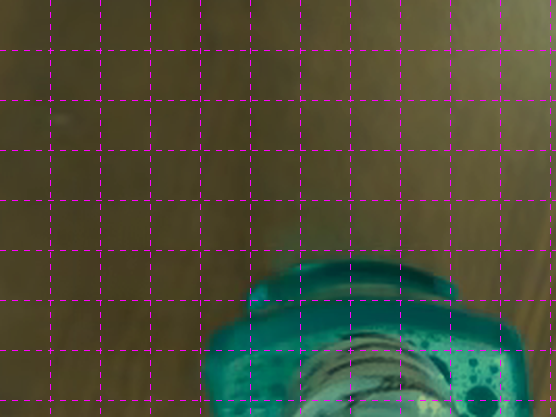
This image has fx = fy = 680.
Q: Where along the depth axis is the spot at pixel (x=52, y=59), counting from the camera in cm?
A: 29.0 cm
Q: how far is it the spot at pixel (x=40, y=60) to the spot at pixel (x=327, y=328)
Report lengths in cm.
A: 20.2 cm
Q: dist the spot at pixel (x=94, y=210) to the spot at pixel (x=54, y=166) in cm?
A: 2.6 cm
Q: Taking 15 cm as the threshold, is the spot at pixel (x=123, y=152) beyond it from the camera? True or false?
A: True
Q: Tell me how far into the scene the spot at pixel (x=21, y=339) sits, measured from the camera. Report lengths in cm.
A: 29.1 cm
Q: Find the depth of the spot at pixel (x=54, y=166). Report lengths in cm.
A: 29.0 cm
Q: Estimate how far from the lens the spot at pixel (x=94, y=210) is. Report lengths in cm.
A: 28.8 cm
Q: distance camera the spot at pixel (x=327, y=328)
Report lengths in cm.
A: 14.9 cm
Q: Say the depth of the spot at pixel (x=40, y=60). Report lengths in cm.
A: 29.0 cm
